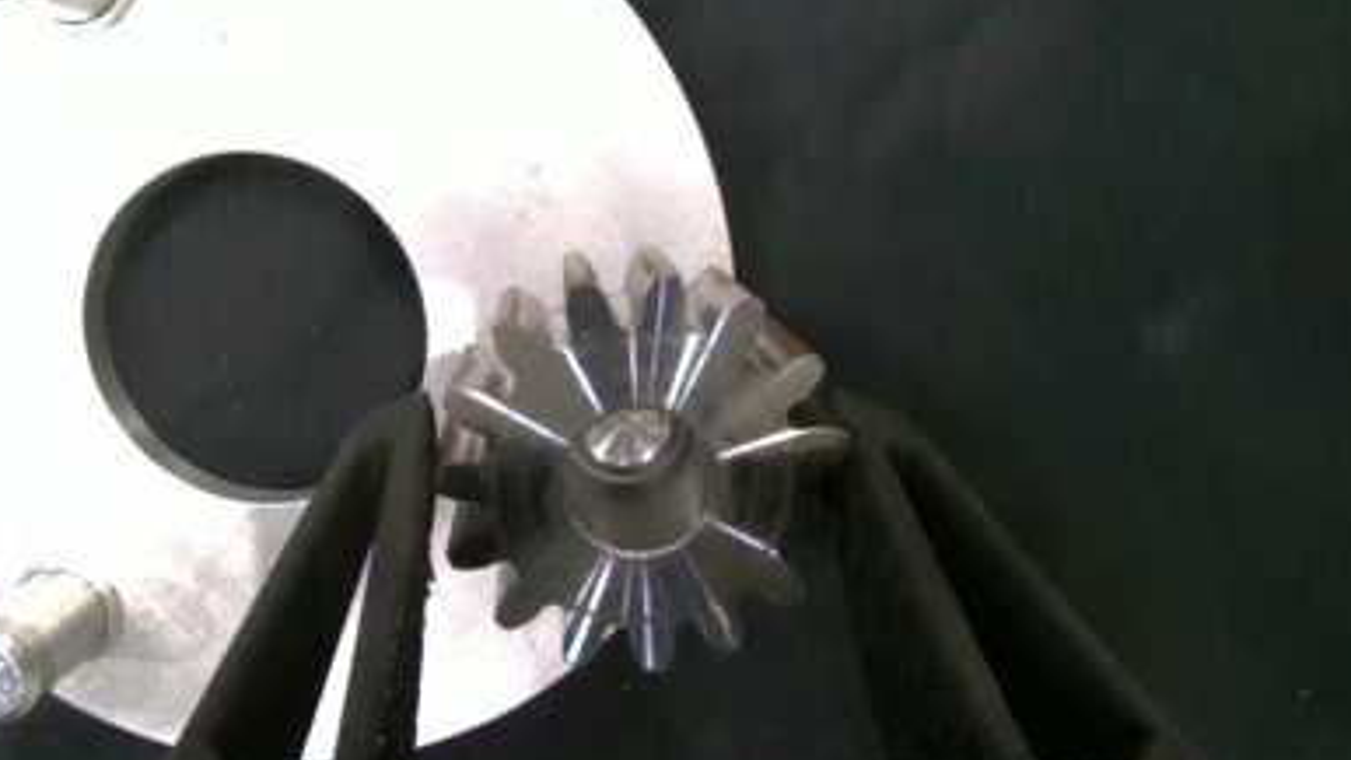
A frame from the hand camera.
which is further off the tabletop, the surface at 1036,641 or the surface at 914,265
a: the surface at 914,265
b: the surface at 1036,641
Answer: b
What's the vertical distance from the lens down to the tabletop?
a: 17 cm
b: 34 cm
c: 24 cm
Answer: a
